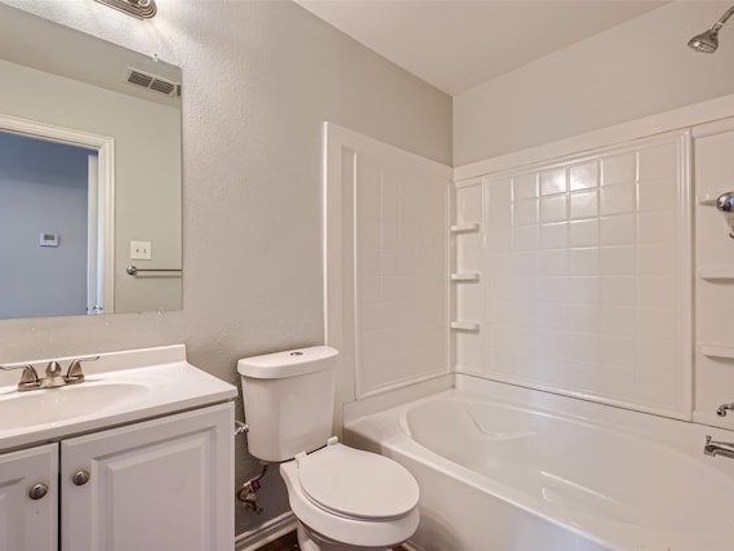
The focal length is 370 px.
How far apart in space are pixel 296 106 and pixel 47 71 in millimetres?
909

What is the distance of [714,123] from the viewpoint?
5.35 feet

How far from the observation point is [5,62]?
1.06 meters

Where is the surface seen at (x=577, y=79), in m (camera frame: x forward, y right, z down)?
(2.03, 1.12, -1.05)

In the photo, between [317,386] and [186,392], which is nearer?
[186,392]

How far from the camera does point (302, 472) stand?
133 centimetres

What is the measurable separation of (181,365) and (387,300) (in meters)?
1.14

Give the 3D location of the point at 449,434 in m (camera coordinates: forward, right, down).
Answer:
(2.12, 0.47, 0.90)

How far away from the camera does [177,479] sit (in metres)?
0.92

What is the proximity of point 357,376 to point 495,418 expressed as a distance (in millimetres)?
867

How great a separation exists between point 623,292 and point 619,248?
217 mm

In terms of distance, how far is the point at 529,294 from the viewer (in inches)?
86.1

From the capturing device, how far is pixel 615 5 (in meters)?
1.75

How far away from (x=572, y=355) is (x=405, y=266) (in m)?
1.01

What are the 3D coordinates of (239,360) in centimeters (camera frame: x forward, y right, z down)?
(148, -52, 35)

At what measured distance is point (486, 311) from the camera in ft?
7.78

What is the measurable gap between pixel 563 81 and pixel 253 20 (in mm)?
1641

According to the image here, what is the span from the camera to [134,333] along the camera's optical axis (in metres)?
1.25

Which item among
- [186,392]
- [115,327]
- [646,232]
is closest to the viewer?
[186,392]

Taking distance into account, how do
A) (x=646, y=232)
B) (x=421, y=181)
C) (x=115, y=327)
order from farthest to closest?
(x=421, y=181) > (x=646, y=232) > (x=115, y=327)

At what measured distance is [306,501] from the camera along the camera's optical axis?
48.3 inches

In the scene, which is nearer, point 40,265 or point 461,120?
point 40,265

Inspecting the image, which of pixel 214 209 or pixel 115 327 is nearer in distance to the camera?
pixel 115 327
